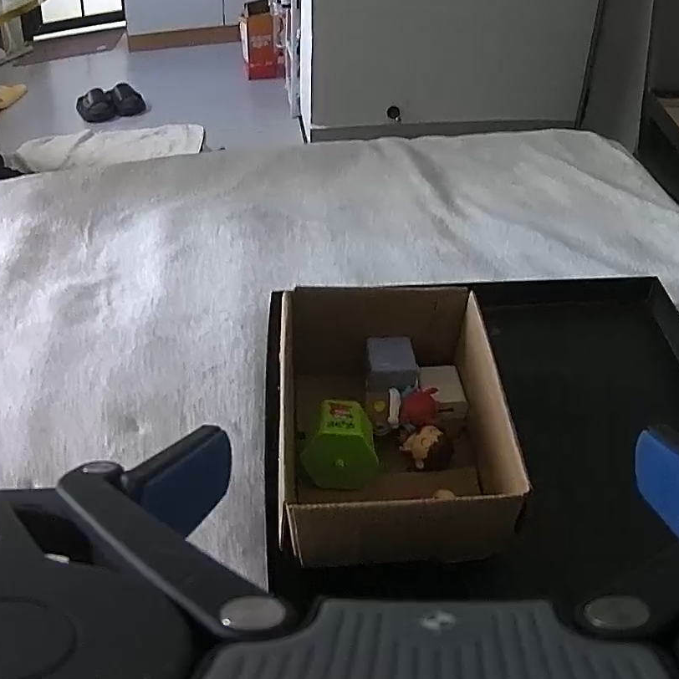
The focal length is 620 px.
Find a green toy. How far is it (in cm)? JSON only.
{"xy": [339, 455], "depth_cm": 40.2}
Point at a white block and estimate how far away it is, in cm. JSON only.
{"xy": [448, 386], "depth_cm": 47.6}
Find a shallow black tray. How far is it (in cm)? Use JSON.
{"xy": [611, 378], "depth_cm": 53.9}
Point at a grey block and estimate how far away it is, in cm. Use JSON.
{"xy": [391, 357], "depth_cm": 46.9}
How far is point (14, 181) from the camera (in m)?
0.727
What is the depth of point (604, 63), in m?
1.760
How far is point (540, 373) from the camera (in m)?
0.536
